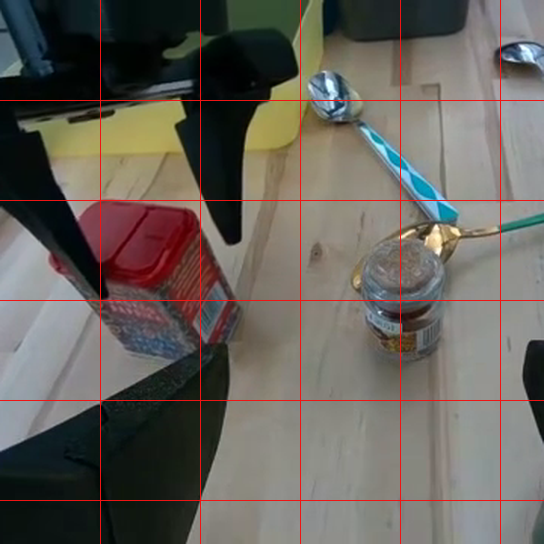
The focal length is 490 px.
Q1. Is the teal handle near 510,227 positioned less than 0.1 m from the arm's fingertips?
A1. nope

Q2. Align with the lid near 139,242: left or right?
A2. left

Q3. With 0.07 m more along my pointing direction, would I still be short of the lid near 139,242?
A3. yep

